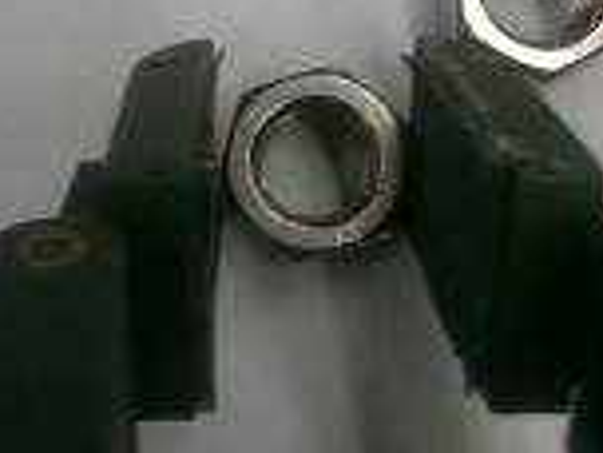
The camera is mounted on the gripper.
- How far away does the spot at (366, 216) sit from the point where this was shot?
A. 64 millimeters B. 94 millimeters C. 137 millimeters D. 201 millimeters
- B
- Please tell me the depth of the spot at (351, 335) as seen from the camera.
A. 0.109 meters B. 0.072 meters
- A
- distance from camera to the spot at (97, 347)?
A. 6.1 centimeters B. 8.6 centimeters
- A
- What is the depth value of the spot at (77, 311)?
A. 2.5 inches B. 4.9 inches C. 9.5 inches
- A
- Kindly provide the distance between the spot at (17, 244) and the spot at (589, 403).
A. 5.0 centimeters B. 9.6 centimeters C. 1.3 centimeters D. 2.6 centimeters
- A
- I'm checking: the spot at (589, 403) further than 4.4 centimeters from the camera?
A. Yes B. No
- A
